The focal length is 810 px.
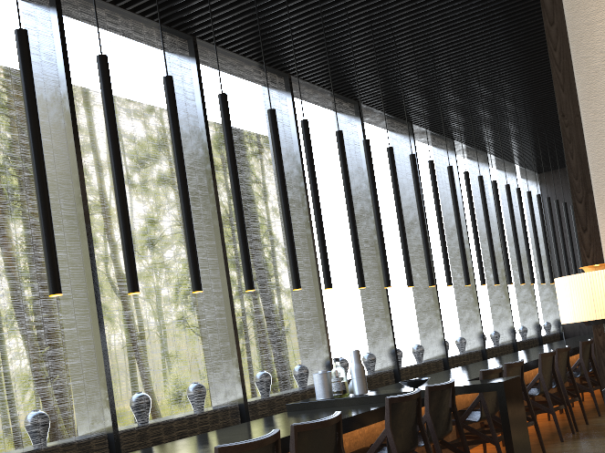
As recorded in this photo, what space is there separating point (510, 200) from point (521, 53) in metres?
2.03

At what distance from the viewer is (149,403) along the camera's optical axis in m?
5.85

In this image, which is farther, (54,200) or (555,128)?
(555,128)

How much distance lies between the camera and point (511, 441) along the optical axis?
17.3ft

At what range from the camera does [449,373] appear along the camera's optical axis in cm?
837

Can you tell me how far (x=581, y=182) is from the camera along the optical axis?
3.94 meters

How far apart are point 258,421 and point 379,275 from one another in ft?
13.0

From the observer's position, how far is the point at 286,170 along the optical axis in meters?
8.09

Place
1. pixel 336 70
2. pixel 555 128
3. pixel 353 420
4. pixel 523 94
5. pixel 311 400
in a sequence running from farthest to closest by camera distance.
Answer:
pixel 555 128, pixel 523 94, pixel 336 70, pixel 311 400, pixel 353 420

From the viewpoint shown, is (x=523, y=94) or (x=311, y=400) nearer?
(x=311, y=400)

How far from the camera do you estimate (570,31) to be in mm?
4030

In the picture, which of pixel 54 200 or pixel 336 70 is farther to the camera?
pixel 336 70

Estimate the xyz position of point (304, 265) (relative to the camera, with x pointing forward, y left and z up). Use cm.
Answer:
(816, -2, -40)

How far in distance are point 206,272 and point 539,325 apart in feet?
30.2

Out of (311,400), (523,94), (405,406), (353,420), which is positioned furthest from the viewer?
(523,94)

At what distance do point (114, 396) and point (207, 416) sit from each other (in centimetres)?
101

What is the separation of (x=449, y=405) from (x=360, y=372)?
901 mm

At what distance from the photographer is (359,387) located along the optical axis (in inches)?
237

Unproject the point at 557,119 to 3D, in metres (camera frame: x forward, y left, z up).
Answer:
(11.89, -3.69, 1.54)

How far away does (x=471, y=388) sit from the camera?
545cm

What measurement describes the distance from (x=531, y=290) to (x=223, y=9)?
374 inches

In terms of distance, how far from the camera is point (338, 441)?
161 inches

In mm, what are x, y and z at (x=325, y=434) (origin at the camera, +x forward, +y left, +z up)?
(3897, -112, -1023)
